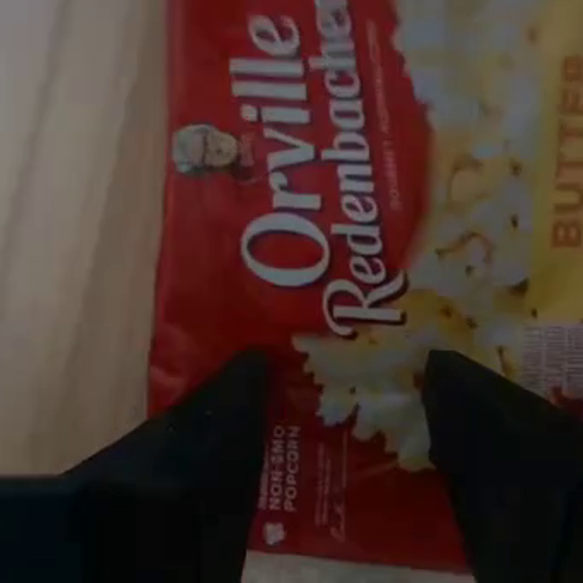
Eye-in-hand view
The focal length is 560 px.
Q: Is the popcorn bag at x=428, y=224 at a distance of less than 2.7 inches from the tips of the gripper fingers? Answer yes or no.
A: yes
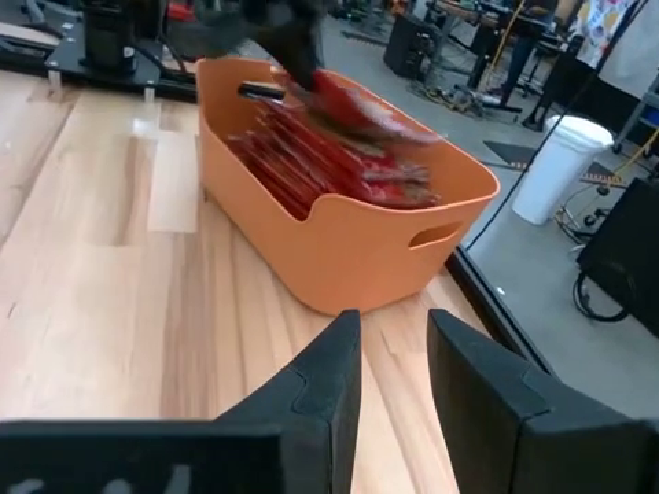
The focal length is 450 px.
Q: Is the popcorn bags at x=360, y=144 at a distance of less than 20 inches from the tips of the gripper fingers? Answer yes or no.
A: yes
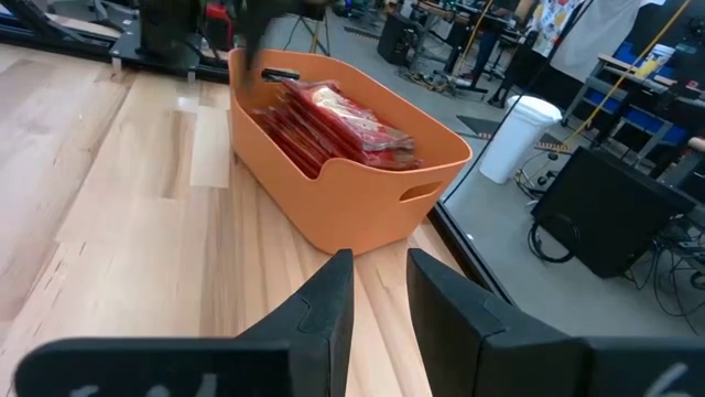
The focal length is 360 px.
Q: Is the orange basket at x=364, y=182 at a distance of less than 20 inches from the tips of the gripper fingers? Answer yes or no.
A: yes
